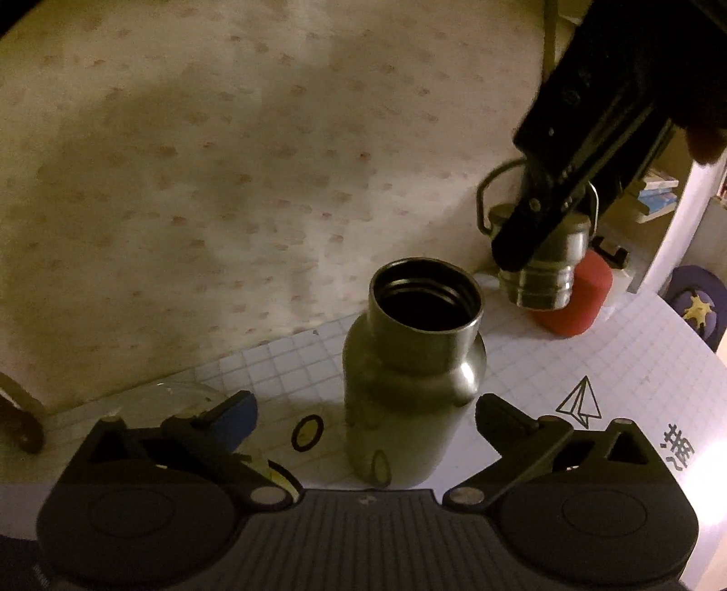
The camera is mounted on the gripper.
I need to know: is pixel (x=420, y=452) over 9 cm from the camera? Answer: Yes
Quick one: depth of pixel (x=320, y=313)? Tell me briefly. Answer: From where the picture was taken, pixel (x=320, y=313) is about 32.2 cm away.
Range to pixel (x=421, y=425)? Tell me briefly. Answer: The z-distance from the camera to pixel (x=421, y=425) is 13.1 cm.
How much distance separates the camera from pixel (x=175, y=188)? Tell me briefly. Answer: The camera sees pixel (x=175, y=188) at a depth of 15.8 cm.
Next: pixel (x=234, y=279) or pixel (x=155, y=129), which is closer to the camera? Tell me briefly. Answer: Between pixel (x=155, y=129) and pixel (x=234, y=279), the nearer to the camera turns out to be pixel (x=155, y=129).
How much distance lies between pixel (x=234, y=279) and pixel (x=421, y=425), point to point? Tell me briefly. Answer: The segment joining pixel (x=234, y=279) and pixel (x=421, y=425) has a length of 20.4 cm.
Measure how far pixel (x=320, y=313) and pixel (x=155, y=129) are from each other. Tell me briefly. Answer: The direct distance between pixel (x=320, y=313) and pixel (x=155, y=129) works out to 25.5 cm.
